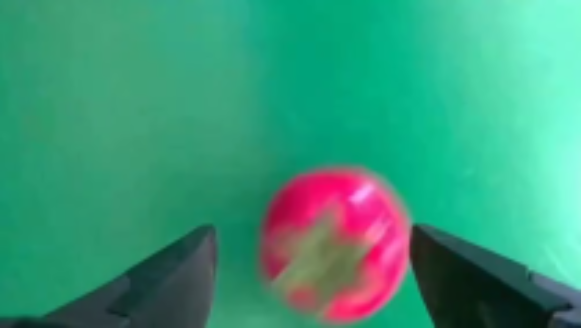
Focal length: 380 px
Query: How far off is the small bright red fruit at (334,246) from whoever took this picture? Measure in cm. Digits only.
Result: 15.2
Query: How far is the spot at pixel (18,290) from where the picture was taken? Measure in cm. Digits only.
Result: 19.0
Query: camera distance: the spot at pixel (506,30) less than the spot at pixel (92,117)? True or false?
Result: false
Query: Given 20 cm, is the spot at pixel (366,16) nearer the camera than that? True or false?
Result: false
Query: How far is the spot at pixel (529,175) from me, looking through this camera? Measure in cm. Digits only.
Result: 24.0
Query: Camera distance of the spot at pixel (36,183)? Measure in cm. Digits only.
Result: 19.8
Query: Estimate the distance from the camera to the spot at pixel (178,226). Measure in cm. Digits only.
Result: 20.5
